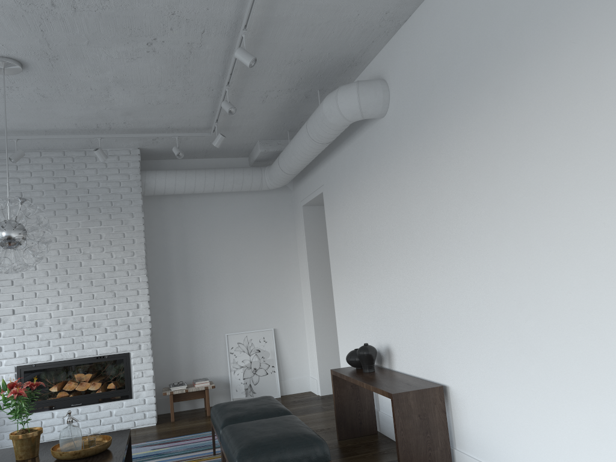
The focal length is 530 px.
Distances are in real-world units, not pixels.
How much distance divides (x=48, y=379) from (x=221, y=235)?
2.62 m

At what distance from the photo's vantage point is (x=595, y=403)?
7.89 feet

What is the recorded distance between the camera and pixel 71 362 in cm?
588

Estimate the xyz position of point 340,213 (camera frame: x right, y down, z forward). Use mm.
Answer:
(341, -185, 5548)

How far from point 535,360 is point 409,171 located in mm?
1707

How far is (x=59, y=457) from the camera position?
136 inches

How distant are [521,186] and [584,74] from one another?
644 millimetres

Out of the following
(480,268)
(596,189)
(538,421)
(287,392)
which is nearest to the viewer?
(596,189)

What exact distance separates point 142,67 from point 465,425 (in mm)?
3551

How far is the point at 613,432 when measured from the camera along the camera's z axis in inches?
91.2

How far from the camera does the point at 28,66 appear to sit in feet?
13.2

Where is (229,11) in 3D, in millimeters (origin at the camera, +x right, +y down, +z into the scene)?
(-519, -1449, 3525)

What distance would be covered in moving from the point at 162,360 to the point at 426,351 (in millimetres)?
3924

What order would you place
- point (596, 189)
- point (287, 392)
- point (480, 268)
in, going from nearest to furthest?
point (596, 189)
point (480, 268)
point (287, 392)

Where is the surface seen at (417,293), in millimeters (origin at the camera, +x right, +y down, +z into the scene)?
(824, 467, 4003)

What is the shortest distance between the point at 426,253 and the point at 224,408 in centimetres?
206

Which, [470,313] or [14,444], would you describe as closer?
[470,313]

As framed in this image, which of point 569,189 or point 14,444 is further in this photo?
point 14,444

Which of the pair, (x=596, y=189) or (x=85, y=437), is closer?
(x=596, y=189)

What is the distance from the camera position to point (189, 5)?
340cm

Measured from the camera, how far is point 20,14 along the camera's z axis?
3313 mm

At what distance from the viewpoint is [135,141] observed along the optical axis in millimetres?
6121

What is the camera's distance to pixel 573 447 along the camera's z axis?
101 inches
